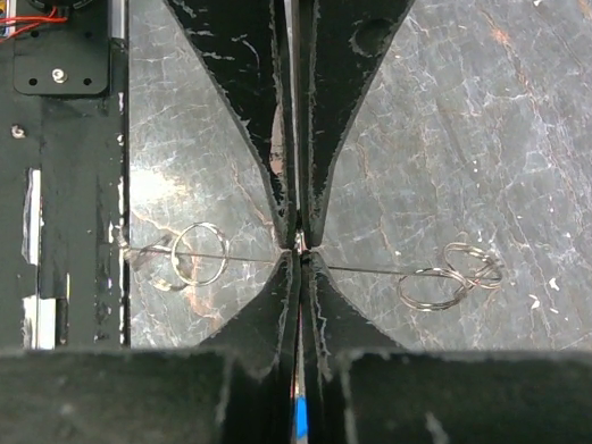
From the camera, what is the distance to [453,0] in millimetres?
446

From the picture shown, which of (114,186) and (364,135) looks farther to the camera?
(364,135)

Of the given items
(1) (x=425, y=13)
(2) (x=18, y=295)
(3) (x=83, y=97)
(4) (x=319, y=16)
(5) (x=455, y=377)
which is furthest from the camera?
(1) (x=425, y=13)

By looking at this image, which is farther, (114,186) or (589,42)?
(589,42)

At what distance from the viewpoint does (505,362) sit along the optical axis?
0.03 metres

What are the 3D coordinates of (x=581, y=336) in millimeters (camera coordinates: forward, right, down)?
(415, 244, 98)

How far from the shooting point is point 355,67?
96mm

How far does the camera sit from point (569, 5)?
1.515ft

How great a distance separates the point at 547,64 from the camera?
0.45 m

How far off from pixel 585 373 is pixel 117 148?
394mm

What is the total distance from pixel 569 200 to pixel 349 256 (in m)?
0.21

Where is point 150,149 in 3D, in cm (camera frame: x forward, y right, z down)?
(39.1, -11.5, -5.8)

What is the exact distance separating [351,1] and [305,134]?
0.124ft

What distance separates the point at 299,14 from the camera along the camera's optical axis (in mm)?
90

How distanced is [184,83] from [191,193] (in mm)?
93

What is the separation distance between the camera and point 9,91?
378 mm

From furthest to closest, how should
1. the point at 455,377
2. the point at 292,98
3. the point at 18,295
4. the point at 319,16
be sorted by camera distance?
the point at 18,295, the point at 292,98, the point at 319,16, the point at 455,377

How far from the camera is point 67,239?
371mm

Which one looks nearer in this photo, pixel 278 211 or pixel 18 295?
pixel 278 211

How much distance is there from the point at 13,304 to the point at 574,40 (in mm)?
535

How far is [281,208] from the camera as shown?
0.446 feet

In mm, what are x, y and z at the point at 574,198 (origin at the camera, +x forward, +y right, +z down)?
(433, 250, -22)

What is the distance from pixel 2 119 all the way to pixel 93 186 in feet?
0.28
